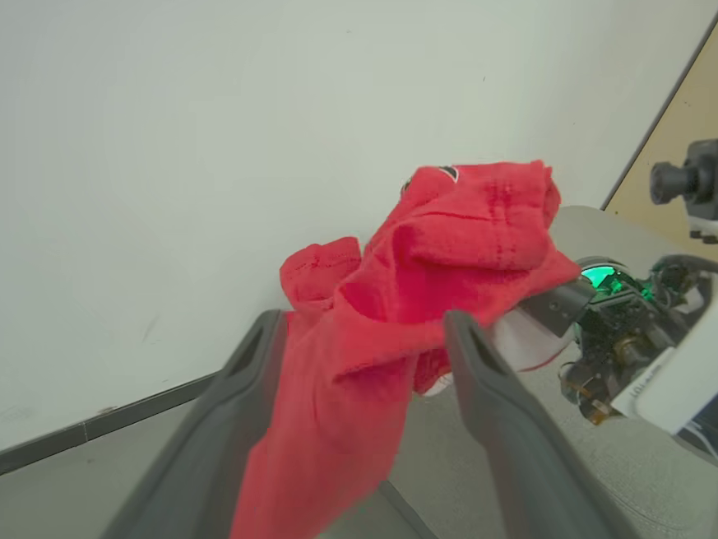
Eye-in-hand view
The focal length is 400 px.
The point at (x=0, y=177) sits 36 centimeters from the camera.
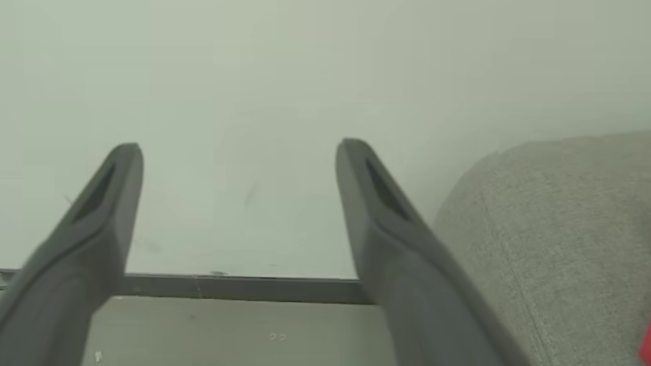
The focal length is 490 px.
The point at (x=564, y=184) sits 38 centimeters from the camera.
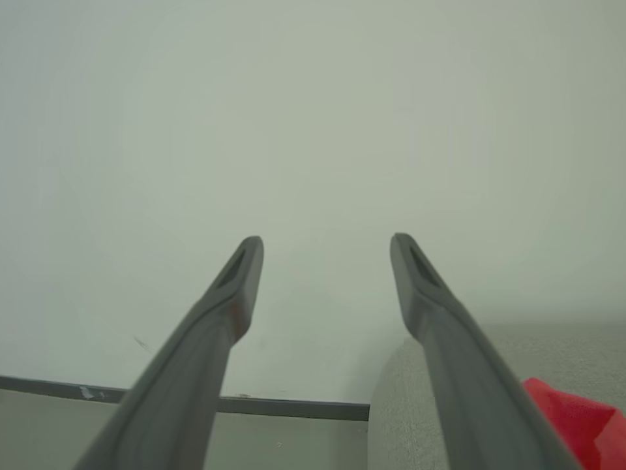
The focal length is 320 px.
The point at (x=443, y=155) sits 41 centimeters from the camera.
